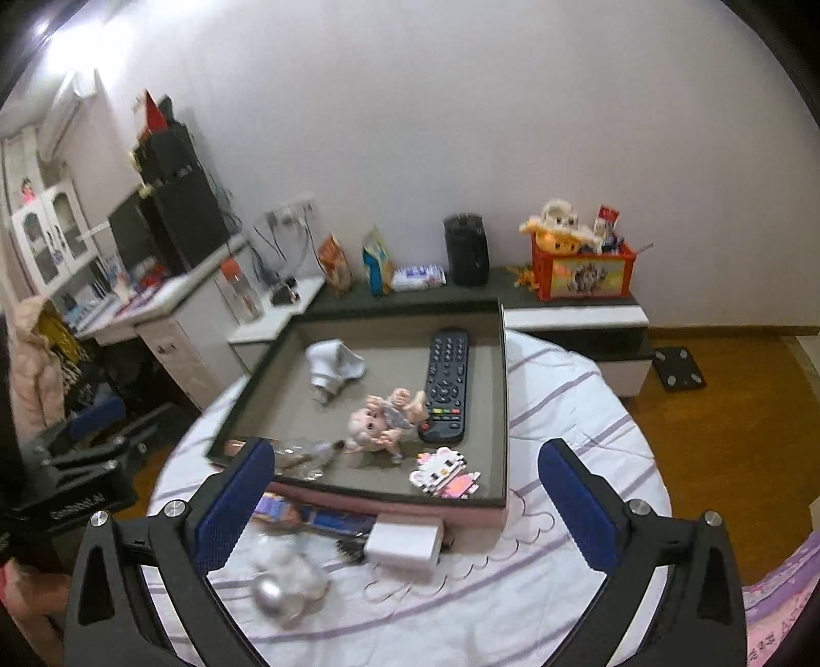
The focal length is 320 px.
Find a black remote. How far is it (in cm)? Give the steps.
Pixel: (447, 393)
Edges: (425, 385), (467, 387)
Size in the image = sqrt((467 - 425)^2 + (387 - 385)^2) = 42 px
Real size ≈ 4.3 cm
Depth = focal length * real size / size in the image = 320 * 4.3 / 42 = 32.8 cm
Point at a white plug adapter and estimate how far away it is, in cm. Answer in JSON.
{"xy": [405, 544], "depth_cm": 19.4}
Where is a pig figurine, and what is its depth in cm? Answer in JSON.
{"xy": [382, 421], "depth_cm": 27.6}
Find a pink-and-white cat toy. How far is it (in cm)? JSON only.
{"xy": [446, 475], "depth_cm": 23.5}
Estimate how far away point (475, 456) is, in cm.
26.9
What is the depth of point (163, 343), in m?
0.932
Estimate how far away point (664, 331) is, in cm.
113.6
